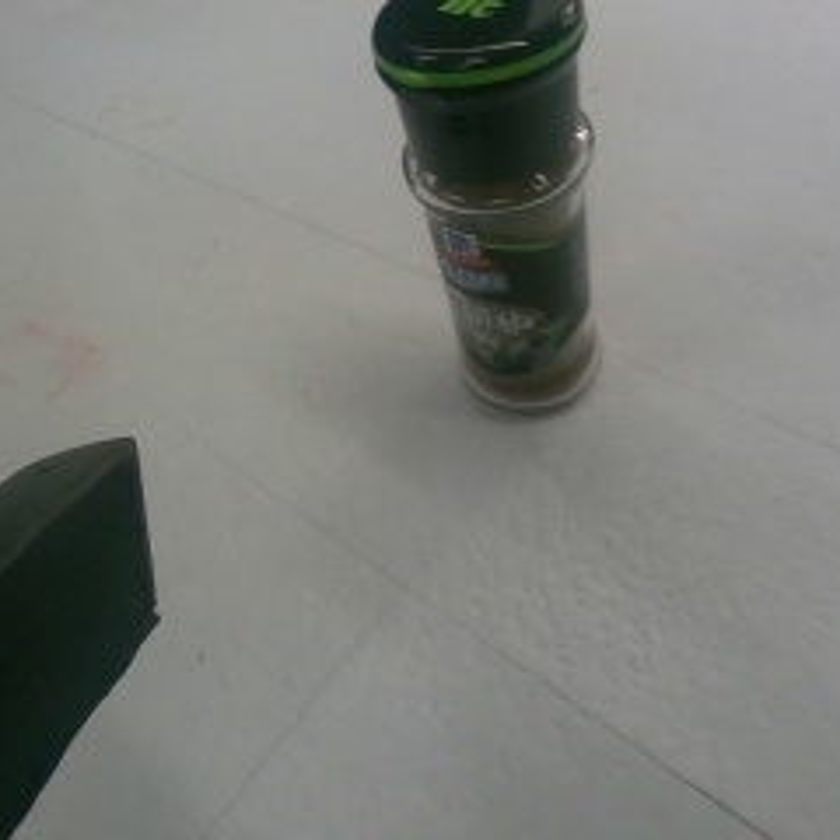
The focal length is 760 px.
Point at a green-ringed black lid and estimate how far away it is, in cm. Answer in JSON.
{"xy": [453, 43], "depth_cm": 13.4}
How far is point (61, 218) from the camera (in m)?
0.321
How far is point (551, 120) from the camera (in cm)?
14.5
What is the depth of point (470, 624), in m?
0.186
